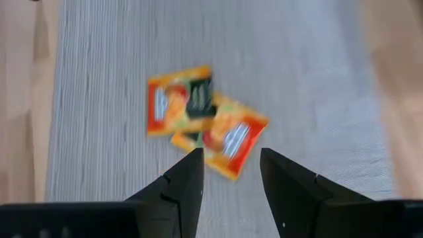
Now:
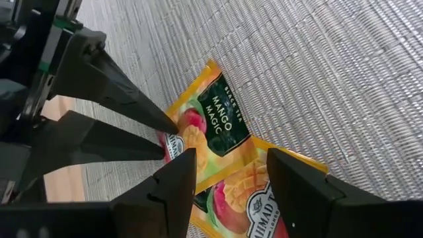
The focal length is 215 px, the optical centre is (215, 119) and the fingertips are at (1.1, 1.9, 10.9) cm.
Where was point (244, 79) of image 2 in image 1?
[223, 78]
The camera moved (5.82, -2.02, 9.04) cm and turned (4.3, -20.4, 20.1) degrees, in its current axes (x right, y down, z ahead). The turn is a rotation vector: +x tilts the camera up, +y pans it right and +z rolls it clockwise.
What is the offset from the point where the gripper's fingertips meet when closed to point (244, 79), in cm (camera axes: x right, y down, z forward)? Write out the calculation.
In image 1: (223, 78)
Lens distortion: small
Corrected for the turn = (223, 78) rotated by (-4.3, 20.4, -20.1) degrees = (289, 78)
Disparity in x = 289 − 244 = 45 px
Pixels from centre = 289 − 215 = 74 px
Depth = (focal length × move right − pixels from centre × move ahead) / disparity = (215 × 5.82 − 74 × 9.04) / 45 = (1251.3 − 668.96) / 45 = 582.34 / 45 = 12.9 cm
Right of the camera = (x − centre x) × depth / focal length = (244 − 215) × 12.9 / 215 = 1.7 cm
Down from the camera = (y − centre y) × depth / focal length = (79 − 119) × 12.9 / 215 = -2.4 cm
Offset = (right, down, depth) − fingertips = (1.7, -2.4, 12.9) − (1.1, 1.9, 10.9) = (0.6, -4.3, 2.0) cm
Between the fingers? no
